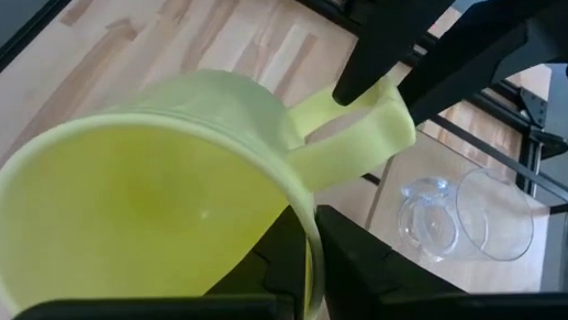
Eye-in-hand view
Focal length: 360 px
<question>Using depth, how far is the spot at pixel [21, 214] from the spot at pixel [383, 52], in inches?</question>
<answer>4.7 inches</answer>
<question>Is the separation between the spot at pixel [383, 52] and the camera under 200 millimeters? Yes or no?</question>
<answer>yes</answer>
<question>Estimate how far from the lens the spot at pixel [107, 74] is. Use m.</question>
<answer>0.459 meters</answer>
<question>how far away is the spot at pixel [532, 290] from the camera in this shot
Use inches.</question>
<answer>14.2 inches</answer>
